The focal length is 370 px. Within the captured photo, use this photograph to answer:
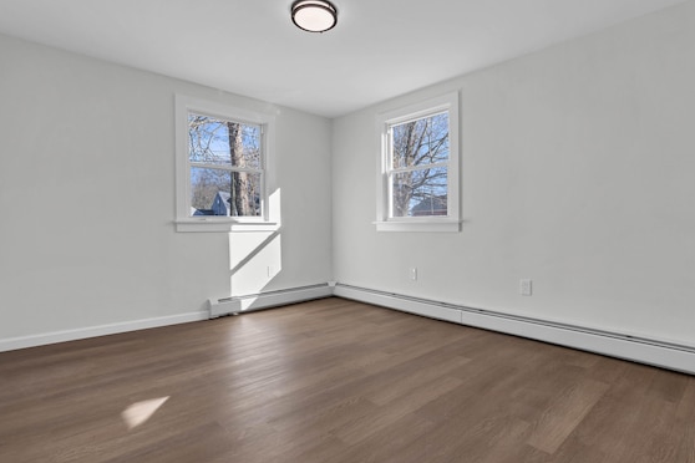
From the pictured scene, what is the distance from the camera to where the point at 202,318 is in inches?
151

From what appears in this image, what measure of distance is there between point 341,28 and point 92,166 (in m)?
2.40

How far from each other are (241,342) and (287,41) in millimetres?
2436

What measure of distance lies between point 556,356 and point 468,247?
123cm

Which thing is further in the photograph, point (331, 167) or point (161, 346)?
point (331, 167)

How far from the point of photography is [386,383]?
7.15 feet

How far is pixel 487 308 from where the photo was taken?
3337 millimetres

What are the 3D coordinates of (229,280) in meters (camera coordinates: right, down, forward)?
(-1.26, 0.53, 4.06)

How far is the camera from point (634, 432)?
160 cm

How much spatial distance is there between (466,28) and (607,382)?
253cm

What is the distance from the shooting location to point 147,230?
3525 mm

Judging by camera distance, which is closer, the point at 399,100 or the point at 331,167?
the point at 399,100

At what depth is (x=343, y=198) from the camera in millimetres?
4890

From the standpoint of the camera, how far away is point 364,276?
4.63 m

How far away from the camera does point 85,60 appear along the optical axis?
3.21 metres

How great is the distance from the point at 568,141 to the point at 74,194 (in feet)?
13.3

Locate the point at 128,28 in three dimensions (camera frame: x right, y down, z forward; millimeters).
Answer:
(-1597, -1496, 2751)

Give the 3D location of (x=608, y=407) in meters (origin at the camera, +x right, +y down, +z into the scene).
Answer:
(1.33, 0.89, 1.83)

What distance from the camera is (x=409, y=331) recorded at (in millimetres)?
3260

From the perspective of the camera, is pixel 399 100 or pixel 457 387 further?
pixel 399 100

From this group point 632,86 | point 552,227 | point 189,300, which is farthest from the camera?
point 189,300

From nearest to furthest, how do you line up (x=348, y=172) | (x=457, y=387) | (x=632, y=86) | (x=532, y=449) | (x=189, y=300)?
(x=532, y=449) → (x=457, y=387) → (x=632, y=86) → (x=189, y=300) → (x=348, y=172)

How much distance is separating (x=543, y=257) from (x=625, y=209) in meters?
0.68
